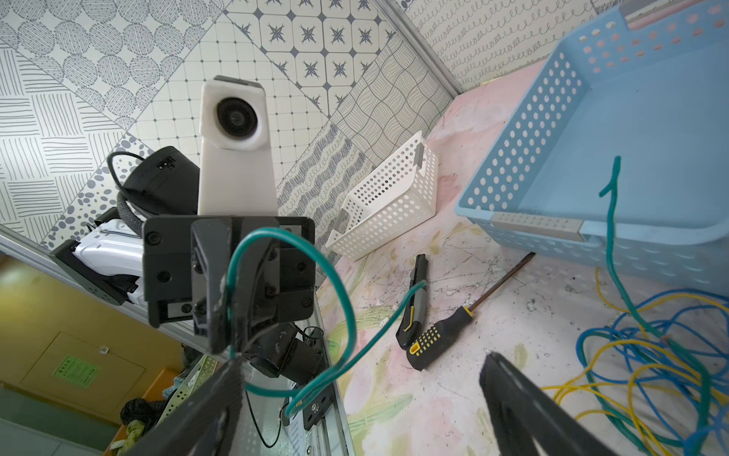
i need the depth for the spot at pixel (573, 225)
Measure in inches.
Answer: 7.5 inches.
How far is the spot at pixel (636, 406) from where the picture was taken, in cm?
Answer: 17.5 centimeters.
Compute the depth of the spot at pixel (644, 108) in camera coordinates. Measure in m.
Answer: 0.287 meters.
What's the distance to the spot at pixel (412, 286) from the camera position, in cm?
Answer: 40.5 centimeters.
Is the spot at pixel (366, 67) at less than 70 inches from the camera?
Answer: Yes.
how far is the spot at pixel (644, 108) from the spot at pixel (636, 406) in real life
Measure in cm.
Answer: 29.4 centimeters.
